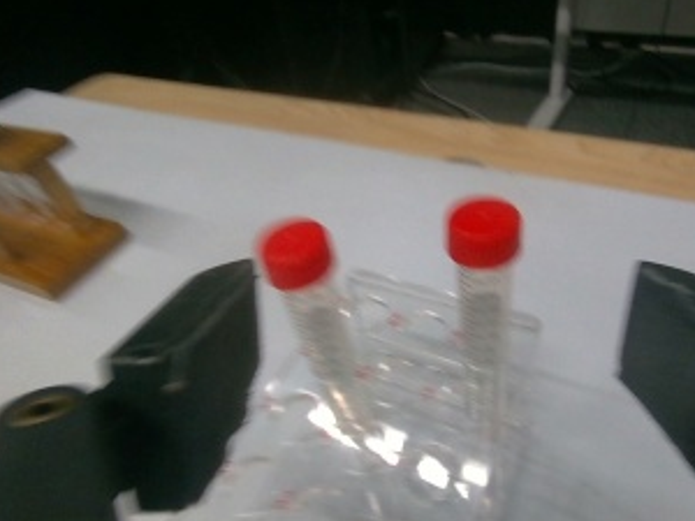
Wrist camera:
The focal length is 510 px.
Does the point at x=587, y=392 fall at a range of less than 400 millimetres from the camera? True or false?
True.
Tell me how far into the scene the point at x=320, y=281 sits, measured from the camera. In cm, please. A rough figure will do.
14 centimetres.
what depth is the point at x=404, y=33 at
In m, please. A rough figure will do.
1.60 metres.
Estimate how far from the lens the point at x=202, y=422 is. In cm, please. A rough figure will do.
7 centimetres.
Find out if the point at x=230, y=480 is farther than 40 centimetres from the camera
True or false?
False.
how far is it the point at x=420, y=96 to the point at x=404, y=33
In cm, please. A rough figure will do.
26 centimetres.
